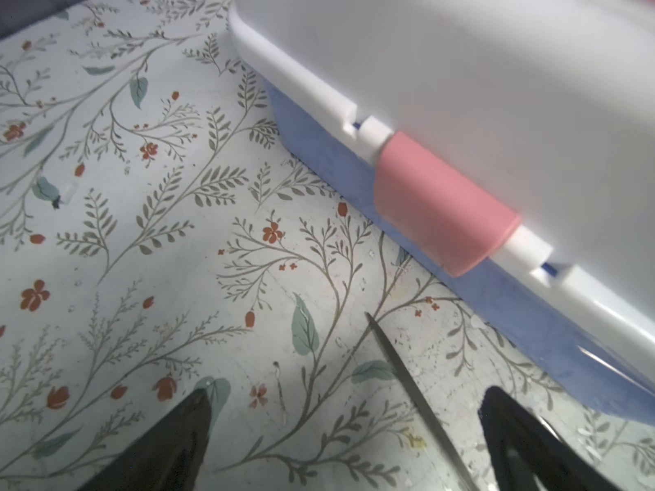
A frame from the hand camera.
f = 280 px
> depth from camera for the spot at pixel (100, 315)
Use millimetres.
about 169 millimetres
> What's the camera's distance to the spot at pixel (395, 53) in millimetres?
about 81 millimetres
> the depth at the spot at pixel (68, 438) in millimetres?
about 148 millimetres
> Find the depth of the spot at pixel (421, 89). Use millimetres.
about 81 millimetres
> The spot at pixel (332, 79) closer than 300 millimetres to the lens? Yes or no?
yes
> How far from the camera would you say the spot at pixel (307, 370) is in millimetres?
about 149 millimetres
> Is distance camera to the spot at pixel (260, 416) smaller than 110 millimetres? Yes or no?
no
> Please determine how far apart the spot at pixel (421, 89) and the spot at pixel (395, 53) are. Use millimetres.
about 12 millimetres
